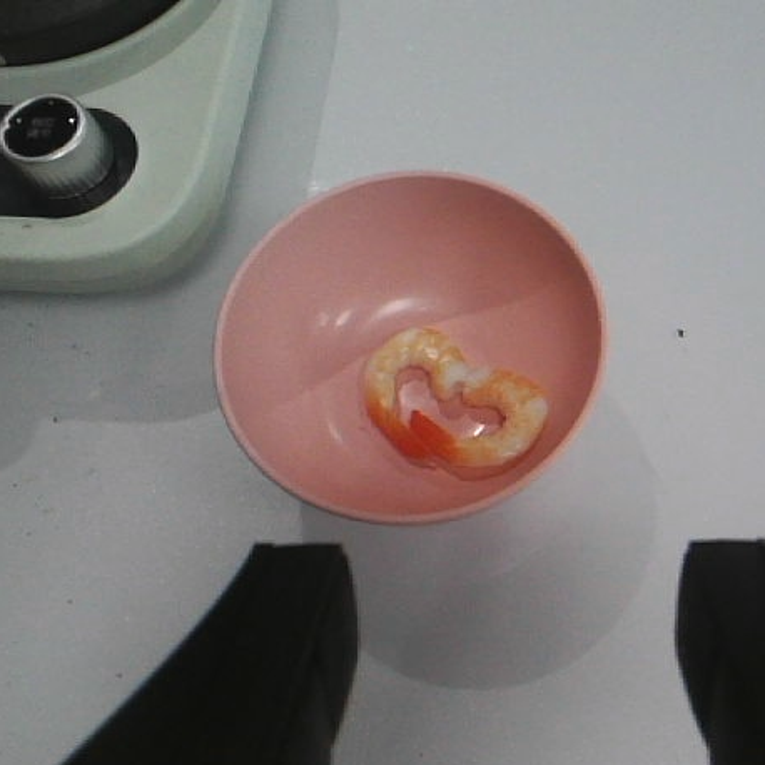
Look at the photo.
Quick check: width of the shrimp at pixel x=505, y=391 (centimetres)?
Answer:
4.2 centimetres
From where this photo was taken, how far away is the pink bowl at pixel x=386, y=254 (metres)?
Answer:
0.325 metres
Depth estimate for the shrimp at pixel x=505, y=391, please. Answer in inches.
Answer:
12.5 inches
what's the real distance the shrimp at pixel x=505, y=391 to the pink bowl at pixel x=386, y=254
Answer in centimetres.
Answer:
7.2 centimetres
